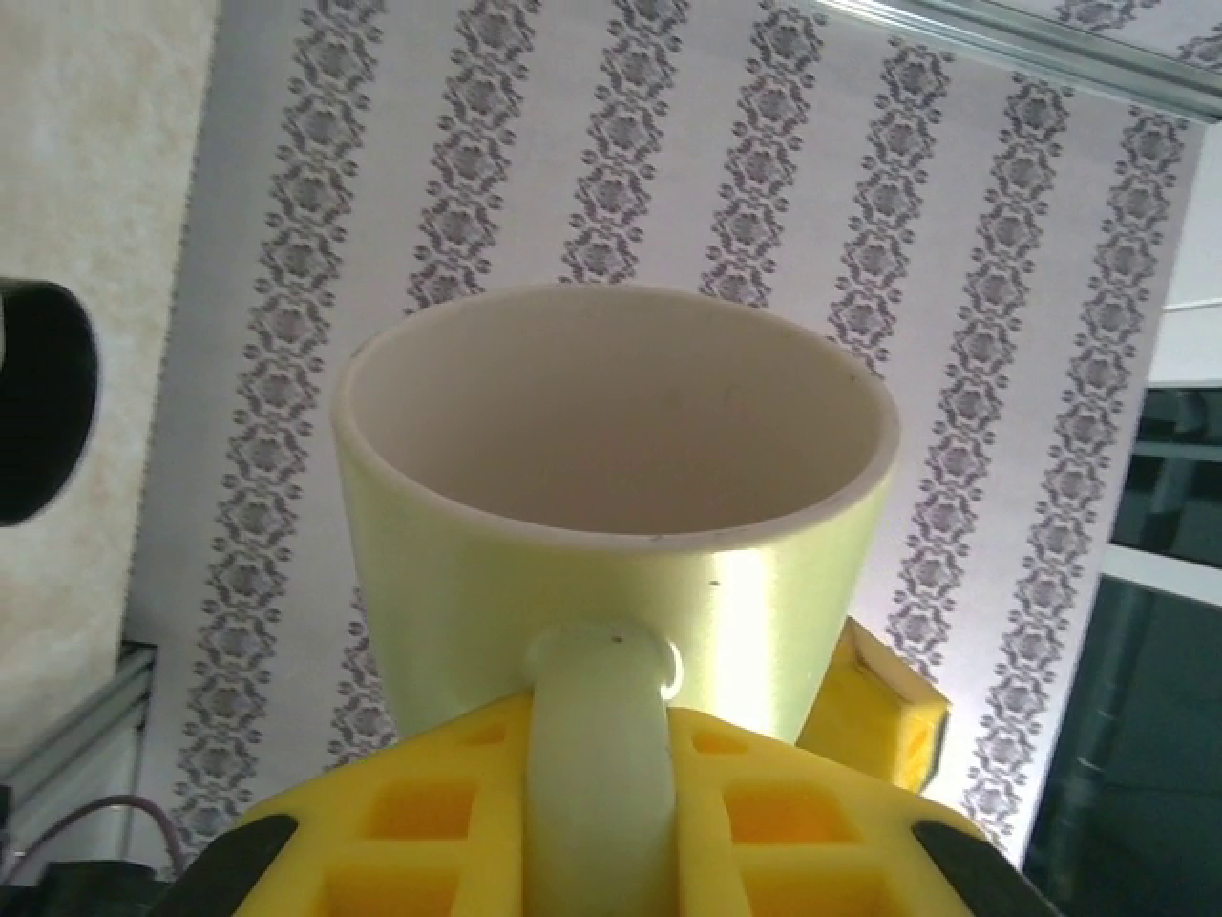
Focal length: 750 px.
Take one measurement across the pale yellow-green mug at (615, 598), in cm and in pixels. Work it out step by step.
Physical size ≈ 6.7 cm
Edge pixels: (365, 598), (848, 598)
Size in pixels = 848 - 365 = 483 px
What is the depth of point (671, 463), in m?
0.15
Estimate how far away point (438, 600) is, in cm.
9.2
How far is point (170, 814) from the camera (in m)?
0.70
